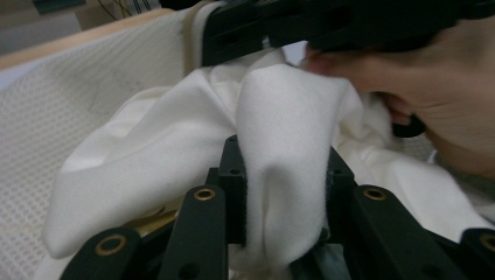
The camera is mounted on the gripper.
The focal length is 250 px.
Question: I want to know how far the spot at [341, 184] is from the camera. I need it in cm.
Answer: 7.7 cm.

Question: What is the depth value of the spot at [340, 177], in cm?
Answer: 7.6 cm.

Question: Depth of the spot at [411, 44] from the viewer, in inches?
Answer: 4.9 in.

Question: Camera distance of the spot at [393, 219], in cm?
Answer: 6.2 cm.

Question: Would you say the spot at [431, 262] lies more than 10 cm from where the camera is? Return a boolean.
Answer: False

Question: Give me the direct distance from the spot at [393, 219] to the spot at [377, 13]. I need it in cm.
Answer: 9.0 cm.

